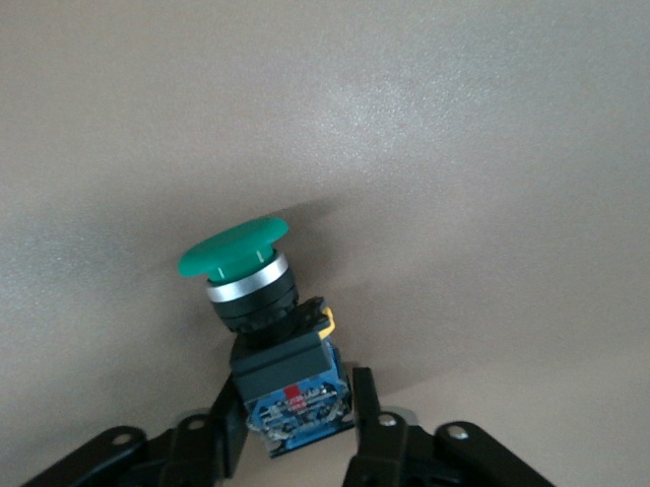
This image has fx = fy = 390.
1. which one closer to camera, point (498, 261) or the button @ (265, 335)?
The button @ (265, 335)
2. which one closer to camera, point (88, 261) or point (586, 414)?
Point (88, 261)
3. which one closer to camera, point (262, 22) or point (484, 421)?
Point (262, 22)
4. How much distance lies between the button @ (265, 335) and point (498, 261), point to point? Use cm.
9.7 centimeters
